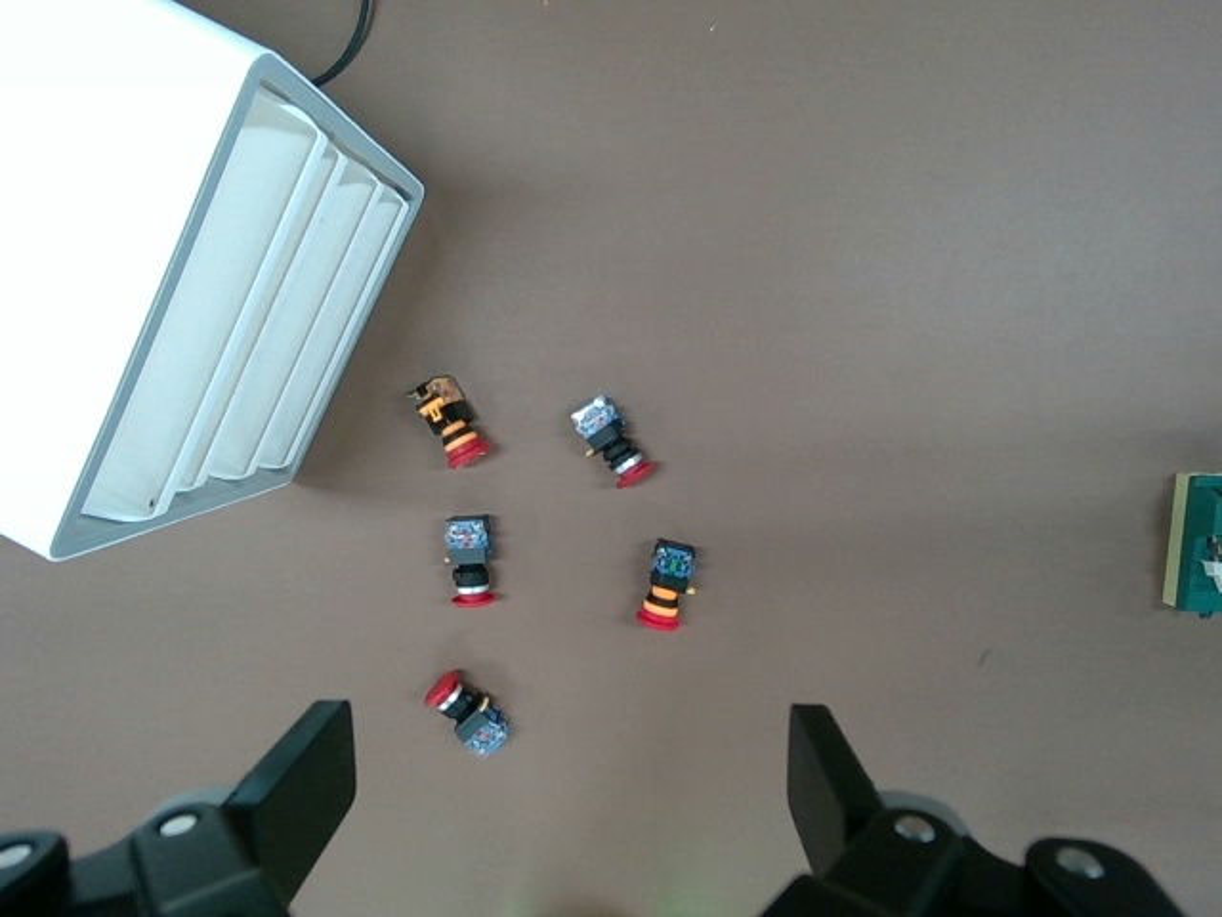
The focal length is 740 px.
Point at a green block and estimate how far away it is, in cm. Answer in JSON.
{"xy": [1190, 591], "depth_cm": 64.1}
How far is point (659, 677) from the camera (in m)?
0.685
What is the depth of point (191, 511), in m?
0.509
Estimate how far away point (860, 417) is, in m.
0.651
